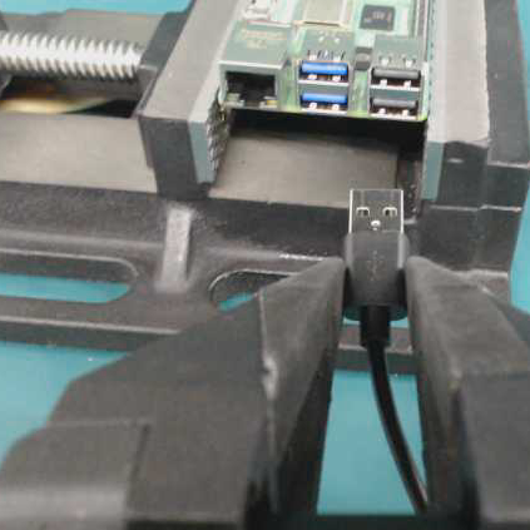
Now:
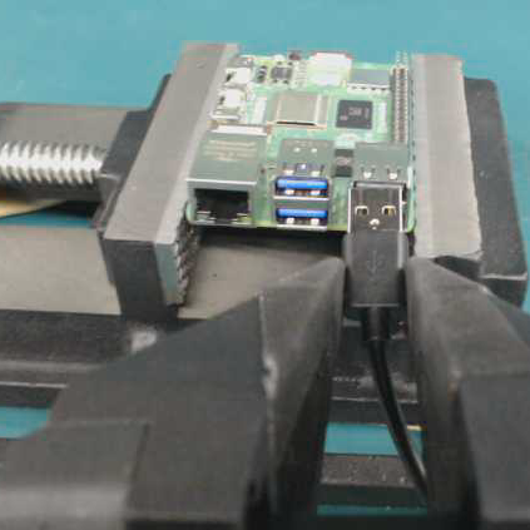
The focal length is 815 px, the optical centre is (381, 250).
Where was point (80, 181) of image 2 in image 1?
[121, 74]
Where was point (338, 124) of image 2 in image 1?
[362, 26]
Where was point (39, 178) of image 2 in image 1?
[83, 71]
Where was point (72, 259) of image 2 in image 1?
[112, 144]
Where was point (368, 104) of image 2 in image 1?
[391, 9]
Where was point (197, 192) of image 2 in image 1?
[228, 75]
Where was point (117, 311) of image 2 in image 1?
[153, 189]
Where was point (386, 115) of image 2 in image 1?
[407, 19]
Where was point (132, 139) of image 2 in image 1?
[169, 36]
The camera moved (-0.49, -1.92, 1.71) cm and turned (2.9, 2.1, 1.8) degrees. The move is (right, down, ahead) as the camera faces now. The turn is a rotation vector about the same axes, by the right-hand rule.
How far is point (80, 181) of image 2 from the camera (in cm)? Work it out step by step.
In image 1: (121, 74)
Lens distortion: small
With the camera's turn undone = (121, 74) rotated by (-2.9, -2.1, -1.8) degrees = (86, 124)
Shift in y = 124 − 181 = -57 px
Pixels from centre = 124 − 250 = -126 px
Depth = (focal length × move down − pixels from centre × move ahead) ÷ shift = (815 × (-1.92) − (-126) × 1.71) ÷ (-57) = (-1564.8 − (-215.46)) ÷ (-57) = -1349.34 ÷ (-57) = 23.7 cm
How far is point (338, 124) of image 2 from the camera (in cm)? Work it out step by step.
In image 1: (362, 26)
Lens distortion: small
With the camera's turn undone = (362, 26) rotated by (-2.9, -2.1, -1.8) degrees = (326, 71)
Shift in y = 71 − 124 = -53 px
Pixels from centre = 71 − 250 = -179 px
Depth = (focal length × move down − pixels from centre × move ahead) ÷ shift = (815 × (-1.92) − (-179) × 1.71) ÷ (-53) = (-1564.8 − (-306.09)) ÷ (-53) = -1258.71 ÷ (-53) = 23.7 cm
